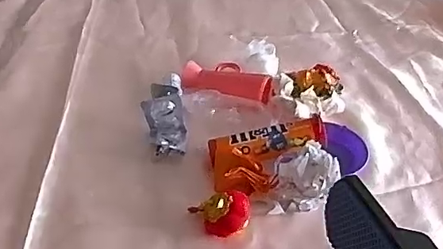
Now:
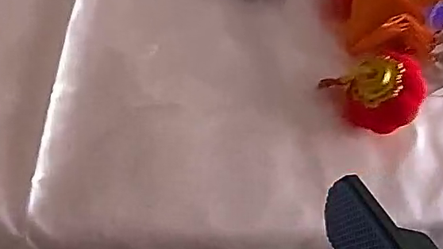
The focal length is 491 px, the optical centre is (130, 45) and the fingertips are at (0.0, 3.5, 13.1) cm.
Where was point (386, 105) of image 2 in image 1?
[221, 220]
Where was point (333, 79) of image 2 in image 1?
[195, 207]
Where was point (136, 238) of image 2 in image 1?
out of view
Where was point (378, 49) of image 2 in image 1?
[230, 188]
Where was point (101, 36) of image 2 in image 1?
[63, 185]
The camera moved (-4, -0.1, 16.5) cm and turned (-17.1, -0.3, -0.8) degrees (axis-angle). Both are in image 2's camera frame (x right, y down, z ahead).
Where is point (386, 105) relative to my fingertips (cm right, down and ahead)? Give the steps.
Match in image 1: (221, 220)
Lens distortion: too large to triangulate
Estimated depth ≈ 17.8 cm
Right of the camera ≈ 10.3 cm
Down from the camera ≈ 2.4 cm
From the fingertips = (right, down, depth) − fingertips = (10.3, 2.4, 17.8) − (0.0, 3.5, 13.1) = (10.3, -1.1, 4.7) cm
Between the fingers? no
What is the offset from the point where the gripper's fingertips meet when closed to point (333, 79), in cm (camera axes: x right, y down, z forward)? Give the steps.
Match in image 1: (195, 207)
Lens distortion: significant, but it mostly cancels in the depth
Corrected for the turn = (195, 207) rotated by (17.1, 0.3, 0.8) degrees = (193, 56)
Parallax in x = 193 − 333 = -140 px
Pixels from centre = 193 − 130 = 63 px
Depth = (focal length × move right − pixels from centre × move ahead) / parallax = (491 × (-4) − 63 × 16.5) / (-140) = (-1964 − 1039.5) / (-140) = -3003.5 / (-140) = 21.5 cm
Right of the camera ≈ 9.4 cm
Down from the camera ≈ 1.6 cm
From the fingertips = (right, down, depth) − fingertips = (9.4, 1.6, 21.5) − (0.0, 3.5, 13.1) = (9.4, -1.9, 8.4) cm
Between the fingers? no
